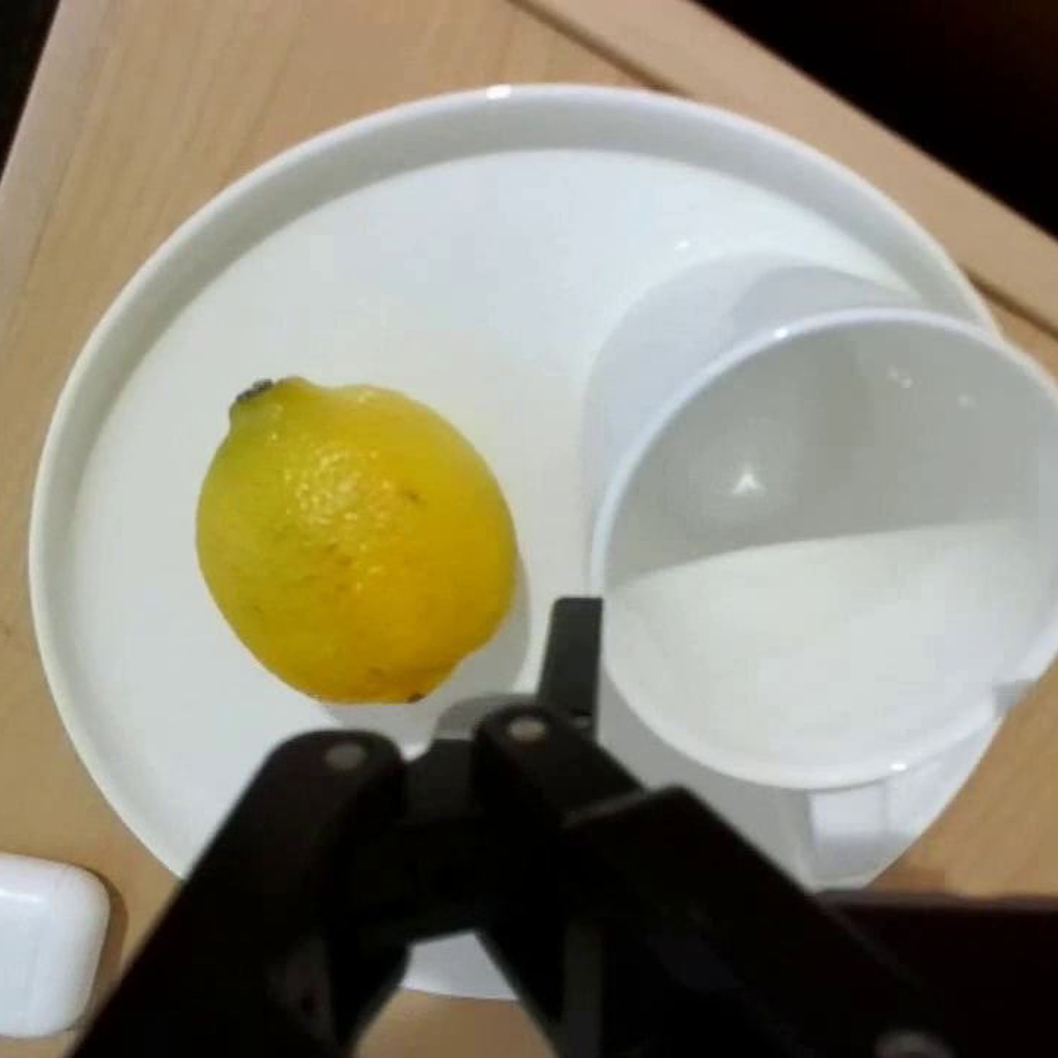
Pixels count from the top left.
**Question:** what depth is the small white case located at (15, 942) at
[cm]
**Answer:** 30.9 cm

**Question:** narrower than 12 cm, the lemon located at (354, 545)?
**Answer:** Yes

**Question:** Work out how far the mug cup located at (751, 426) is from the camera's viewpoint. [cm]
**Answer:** 26.0 cm

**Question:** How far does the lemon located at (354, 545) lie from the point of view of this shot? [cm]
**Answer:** 21.7 cm

